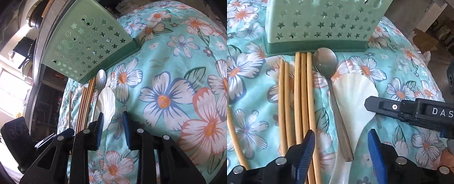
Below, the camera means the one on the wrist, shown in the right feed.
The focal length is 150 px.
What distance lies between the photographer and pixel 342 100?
0.186m

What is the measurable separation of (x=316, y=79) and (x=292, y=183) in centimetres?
14.3

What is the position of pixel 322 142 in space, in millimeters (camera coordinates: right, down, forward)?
(-19, 53, 149)

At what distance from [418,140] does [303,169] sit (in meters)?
0.188

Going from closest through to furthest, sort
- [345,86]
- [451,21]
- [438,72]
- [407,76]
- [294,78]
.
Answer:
[294,78]
[345,86]
[407,76]
[438,72]
[451,21]

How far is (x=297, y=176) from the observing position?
0.067 m

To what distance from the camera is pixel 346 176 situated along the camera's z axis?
0.135 metres

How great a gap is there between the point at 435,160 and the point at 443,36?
4.678m

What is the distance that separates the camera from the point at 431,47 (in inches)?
41.45

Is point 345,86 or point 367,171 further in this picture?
point 345,86

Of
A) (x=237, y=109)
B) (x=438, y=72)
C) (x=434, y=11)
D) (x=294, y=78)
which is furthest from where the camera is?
(x=438, y=72)

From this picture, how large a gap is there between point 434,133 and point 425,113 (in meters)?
0.135

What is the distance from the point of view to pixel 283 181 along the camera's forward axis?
0.203ft

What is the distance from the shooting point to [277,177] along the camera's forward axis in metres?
0.060

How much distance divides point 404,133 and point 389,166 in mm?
139

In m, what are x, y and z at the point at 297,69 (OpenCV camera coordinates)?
(-0.055, -0.030, 0.185)

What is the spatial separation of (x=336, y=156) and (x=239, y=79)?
0.463 ft

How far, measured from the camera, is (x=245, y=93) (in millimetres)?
141

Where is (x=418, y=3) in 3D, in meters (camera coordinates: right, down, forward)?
(0.310, -0.358, 0.459)

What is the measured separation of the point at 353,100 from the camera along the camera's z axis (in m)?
0.193

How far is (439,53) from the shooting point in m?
2.535

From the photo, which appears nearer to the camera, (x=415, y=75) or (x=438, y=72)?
(x=415, y=75)

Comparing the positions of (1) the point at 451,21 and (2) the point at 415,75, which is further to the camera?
(1) the point at 451,21
